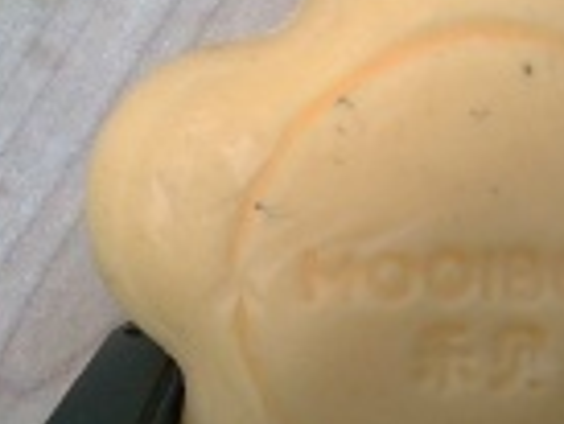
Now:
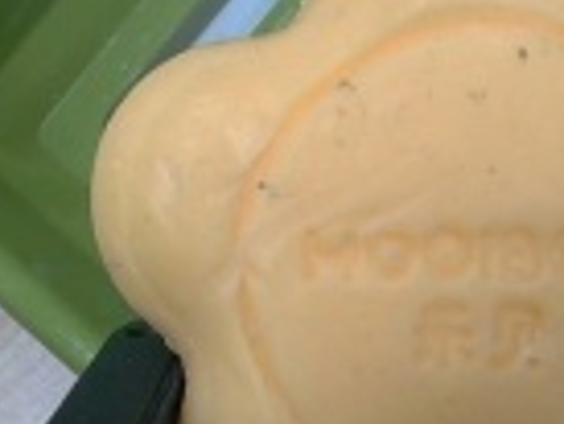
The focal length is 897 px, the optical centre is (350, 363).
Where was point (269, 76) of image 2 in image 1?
moved
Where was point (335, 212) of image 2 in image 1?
moved
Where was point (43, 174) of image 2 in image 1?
out of view
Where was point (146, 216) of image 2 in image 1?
moved
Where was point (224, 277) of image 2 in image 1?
moved
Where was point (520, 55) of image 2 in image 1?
moved
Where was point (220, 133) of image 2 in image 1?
moved
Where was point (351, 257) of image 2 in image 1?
moved
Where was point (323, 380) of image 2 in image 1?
moved
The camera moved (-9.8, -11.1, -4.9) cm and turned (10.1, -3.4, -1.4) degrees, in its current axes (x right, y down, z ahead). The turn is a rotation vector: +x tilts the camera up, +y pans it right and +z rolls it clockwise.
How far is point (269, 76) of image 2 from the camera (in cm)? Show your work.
Same point in image 1: it moved, so can't triangulate
Estimated depth ≈ 6.0 cm
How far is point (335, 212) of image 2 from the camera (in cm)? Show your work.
Same point in image 1: it moved, so can't triangulate
Estimated depth ≈ 5.9 cm
